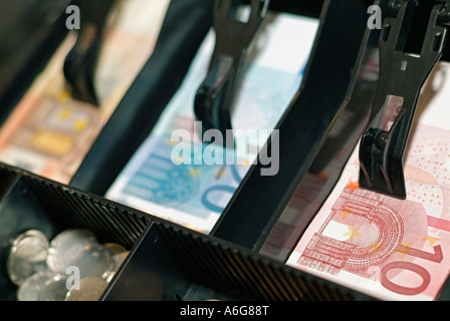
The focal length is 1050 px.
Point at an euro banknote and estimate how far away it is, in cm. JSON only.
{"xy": [190, 158], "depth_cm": 50.1}
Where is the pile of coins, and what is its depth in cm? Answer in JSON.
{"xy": [62, 266], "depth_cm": 46.4}
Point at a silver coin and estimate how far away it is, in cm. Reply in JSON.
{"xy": [27, 256], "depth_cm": 46.9}
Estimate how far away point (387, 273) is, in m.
0.422
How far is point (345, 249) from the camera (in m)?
0.433
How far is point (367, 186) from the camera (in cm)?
44.4
